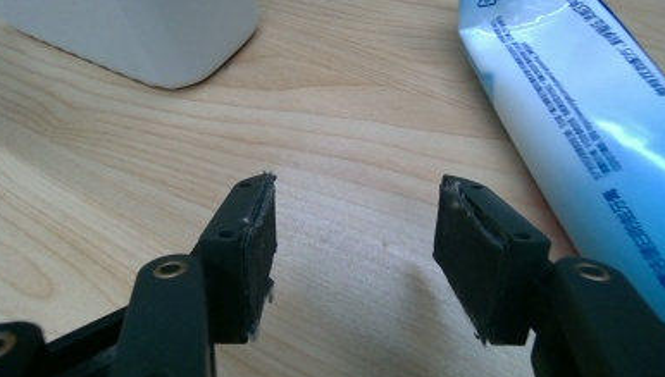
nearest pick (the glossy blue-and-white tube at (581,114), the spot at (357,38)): The glossy blue-and-white tube at (581,114).
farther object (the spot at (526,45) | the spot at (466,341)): The spot at (526,45).
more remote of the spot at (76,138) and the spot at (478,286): The spot at (76,138).
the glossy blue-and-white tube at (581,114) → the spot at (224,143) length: 126 mm.
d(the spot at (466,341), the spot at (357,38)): 146 mm.
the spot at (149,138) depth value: 155 mm.
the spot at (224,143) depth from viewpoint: 152 mm.
